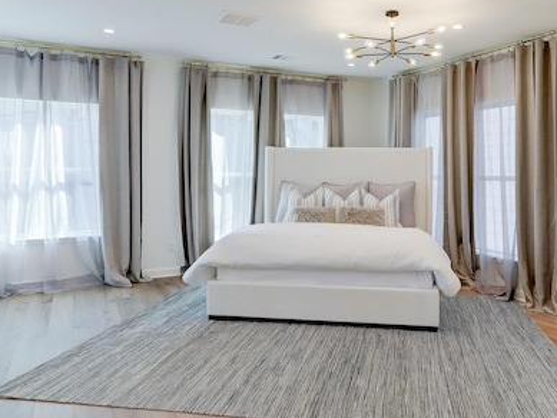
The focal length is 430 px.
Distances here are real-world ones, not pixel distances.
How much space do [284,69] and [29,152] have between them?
2966mm

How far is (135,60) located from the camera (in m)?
4.99

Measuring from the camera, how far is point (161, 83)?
5.20 meters

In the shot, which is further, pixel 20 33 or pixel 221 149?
pixel 221 149

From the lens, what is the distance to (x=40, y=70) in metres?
4.77

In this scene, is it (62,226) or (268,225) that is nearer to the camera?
(268,225)

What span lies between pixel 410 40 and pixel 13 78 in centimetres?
400

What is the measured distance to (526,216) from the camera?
3822 millimetres

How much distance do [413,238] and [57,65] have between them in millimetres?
4079

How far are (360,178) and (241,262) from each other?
6.96ft

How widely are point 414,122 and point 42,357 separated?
14.5ft

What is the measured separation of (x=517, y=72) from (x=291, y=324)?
3.11 metres

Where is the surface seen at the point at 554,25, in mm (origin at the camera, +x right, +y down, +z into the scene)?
(2431, -1619, 3343)

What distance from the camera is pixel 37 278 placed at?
16.3 ft

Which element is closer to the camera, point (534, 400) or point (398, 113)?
point (534, 400)

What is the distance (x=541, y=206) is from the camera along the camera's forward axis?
359 centimetres

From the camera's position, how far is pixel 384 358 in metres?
2.89

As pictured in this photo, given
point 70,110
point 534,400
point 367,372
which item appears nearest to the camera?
point 534,400

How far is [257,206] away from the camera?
550 centimetres

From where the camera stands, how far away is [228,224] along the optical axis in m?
5.56

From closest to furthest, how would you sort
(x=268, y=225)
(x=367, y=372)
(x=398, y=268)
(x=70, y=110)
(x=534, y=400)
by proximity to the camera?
(x=534, y=400) < (x=367, y=372) < (x=398, y=268) < (x=268, y=225) < (x=70, y=110)

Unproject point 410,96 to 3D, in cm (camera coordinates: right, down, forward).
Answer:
(172, -147, 531)

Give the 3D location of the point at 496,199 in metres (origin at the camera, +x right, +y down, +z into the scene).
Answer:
(2.28, -0.09, 4.21)
